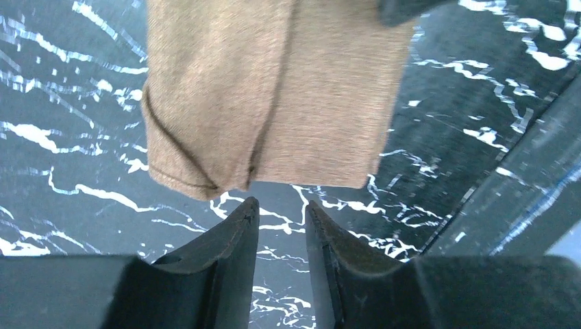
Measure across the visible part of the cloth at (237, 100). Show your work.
Real span ≈ 17.0 cm
Edge pixels: (142, 100), (394, 100)
Apparent span = 394 - 142 = 252 px
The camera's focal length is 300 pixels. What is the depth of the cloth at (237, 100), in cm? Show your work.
Depth = focal length · real span / apparent span = 300 · 17.0 / 252 = 20.2 cm
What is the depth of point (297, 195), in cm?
25.2
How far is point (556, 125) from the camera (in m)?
0.237
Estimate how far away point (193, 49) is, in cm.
17.9
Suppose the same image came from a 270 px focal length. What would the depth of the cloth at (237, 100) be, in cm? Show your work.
Depth = focal length · real span / apparent span = 270 · 17.0 / 252 = 18.2 cm
